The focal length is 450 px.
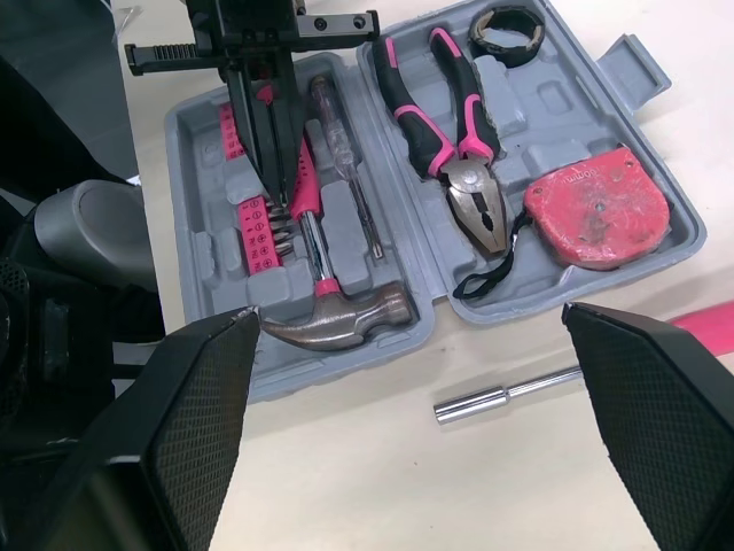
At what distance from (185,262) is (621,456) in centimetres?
21.4

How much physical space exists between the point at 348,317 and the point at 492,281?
7.2cm

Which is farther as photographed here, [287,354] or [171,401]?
[287,354]

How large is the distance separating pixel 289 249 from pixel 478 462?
14.1 centimetres

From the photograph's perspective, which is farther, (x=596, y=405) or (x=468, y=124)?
(x=468, y=124)

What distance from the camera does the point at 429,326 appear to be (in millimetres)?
209

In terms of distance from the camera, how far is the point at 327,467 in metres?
0.214

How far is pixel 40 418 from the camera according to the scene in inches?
10.24

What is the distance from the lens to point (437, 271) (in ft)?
0.717

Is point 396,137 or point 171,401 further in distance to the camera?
point 396,137

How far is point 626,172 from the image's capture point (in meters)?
0.214

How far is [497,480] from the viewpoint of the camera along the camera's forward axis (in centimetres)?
20.4

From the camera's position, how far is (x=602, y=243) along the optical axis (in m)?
0.201

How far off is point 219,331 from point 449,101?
22.8 centimetres

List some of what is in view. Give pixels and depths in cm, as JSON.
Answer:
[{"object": "slim screwdriver", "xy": [345, 161], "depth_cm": 25.3}, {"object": "black tape roll", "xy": [510, 23], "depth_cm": 27.4}, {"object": "red tape measure", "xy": [596, 211], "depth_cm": 20.8}]

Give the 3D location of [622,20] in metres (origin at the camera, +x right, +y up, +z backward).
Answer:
(0.161, 0.164, -0.281)

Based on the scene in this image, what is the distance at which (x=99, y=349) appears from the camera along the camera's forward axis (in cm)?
31.3

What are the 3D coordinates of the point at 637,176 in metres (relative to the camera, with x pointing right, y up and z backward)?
(0.128, 0.049, -0.212)
